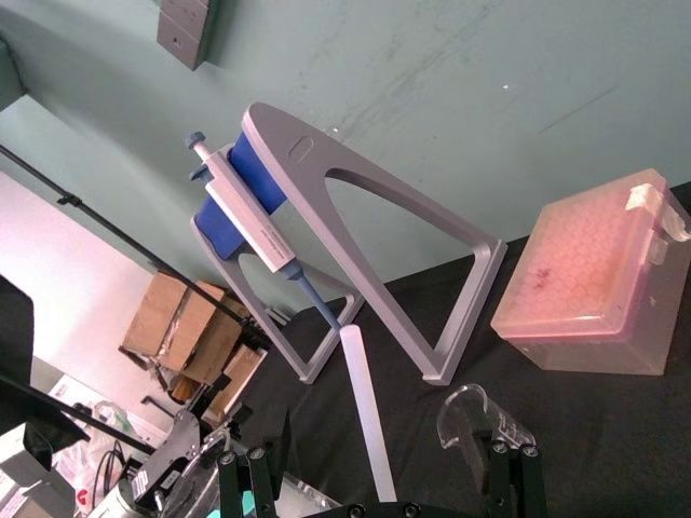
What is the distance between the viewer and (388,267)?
44.95 inches

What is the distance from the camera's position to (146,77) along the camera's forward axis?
3.293 ft

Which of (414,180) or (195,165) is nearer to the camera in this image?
(414,180)

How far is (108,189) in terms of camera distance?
1751 millimetres

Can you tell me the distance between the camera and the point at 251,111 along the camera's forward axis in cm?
32.9

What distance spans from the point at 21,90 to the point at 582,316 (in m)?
1.742

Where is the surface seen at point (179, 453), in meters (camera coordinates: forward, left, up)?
(0.449, 0.181, -0.200)

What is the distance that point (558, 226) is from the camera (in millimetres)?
295

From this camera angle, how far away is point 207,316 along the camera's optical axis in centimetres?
184.2

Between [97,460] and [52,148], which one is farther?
[52,148]

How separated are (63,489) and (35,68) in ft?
4.340

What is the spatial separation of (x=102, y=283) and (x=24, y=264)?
1.255 ft

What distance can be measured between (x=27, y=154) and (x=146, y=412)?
1493 millimetres

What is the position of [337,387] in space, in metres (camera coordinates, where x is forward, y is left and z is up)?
(0.529, 0.015, -0.152)

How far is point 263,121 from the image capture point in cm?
33.2

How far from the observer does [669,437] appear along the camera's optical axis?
20.5cm

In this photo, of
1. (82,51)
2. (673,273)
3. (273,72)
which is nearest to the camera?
(673,273)

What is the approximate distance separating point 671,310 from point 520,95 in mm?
453

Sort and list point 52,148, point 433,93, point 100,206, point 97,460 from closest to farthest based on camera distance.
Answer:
point 433,93, point 97,460, point 52,148, point 100,206

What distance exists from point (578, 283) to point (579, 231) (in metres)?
0.047

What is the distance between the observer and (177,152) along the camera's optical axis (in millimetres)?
1218

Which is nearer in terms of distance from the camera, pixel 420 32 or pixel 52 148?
pixel 420 32

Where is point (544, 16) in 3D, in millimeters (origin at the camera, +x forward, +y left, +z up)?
(508, -235, 301)
